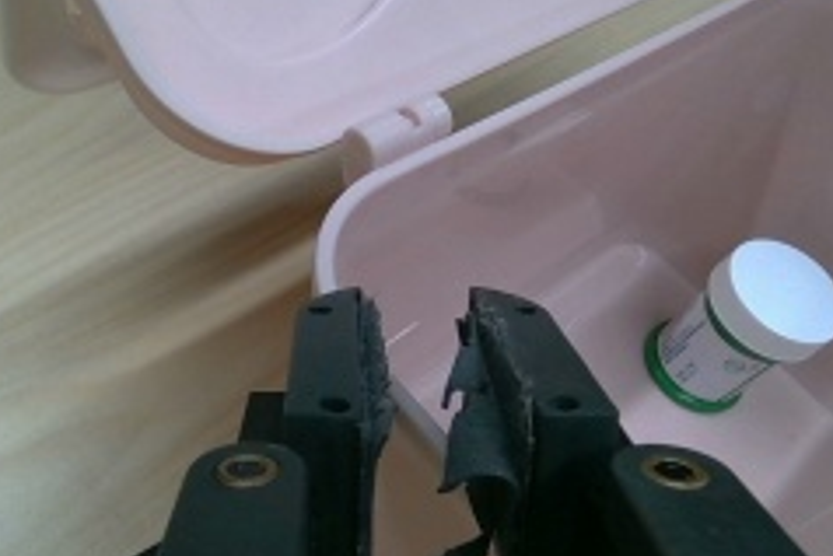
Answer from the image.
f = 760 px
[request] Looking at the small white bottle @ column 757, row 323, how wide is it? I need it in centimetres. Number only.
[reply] 3.1
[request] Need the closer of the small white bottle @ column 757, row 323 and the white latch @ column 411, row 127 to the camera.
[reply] white latch
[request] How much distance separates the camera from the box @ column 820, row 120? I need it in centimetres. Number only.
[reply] 24.3
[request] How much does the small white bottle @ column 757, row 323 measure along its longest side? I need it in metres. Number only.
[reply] 0.065
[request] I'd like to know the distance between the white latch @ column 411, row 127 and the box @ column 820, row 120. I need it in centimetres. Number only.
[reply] 18.8
